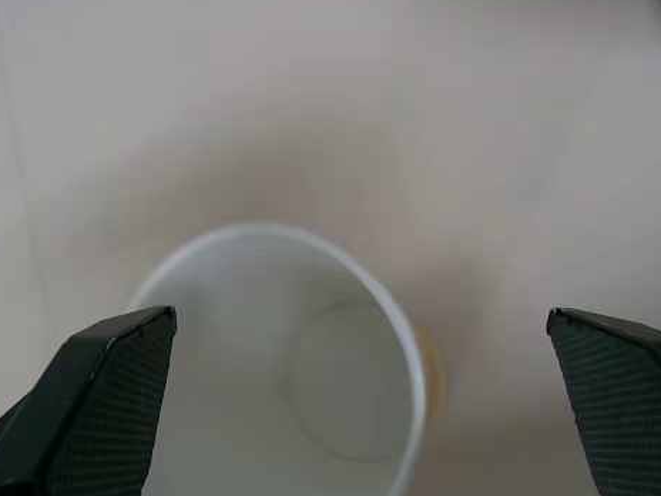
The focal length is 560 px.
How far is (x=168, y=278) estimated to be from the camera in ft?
0.40

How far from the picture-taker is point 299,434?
0.18 m

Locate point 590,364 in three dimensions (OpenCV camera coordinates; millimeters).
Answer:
(42, 19, 92)

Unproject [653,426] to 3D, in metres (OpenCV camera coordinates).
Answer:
(0.042, 0.024, 0.074)

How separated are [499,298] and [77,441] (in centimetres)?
14.7

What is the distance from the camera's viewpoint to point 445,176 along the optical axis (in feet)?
0.65

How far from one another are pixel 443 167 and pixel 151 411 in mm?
140

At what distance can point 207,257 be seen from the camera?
122 millimetres

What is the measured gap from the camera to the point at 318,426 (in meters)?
0.18

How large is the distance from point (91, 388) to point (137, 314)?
32 millimetres

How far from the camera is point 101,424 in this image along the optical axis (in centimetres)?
6.6

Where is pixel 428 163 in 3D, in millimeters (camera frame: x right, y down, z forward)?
(34, -29, 200)

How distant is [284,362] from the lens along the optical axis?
0.611 feet

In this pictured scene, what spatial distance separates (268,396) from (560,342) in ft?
0.33

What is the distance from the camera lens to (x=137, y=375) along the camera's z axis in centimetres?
8.0

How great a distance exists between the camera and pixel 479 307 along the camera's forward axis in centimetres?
18.3
